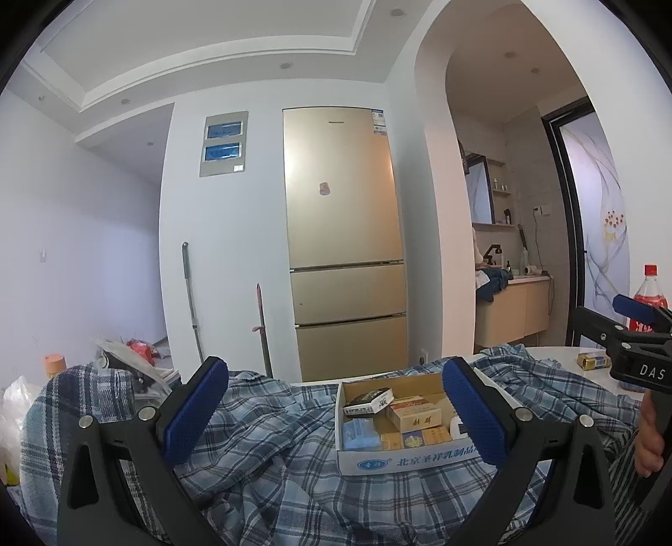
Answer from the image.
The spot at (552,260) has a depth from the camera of 154.9 cm.
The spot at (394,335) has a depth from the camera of 119.4 cm.
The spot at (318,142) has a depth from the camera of 109.7 cm.
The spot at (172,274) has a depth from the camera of 149.6 cm.
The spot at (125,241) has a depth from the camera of 236.4 cm.
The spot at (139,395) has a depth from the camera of 28.8 cm.
